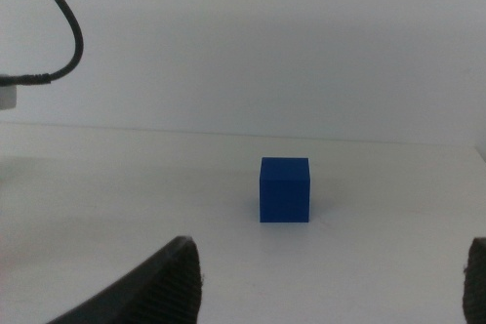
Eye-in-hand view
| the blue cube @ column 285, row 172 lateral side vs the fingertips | Left |
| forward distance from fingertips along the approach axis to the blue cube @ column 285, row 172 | 30.9 cm |
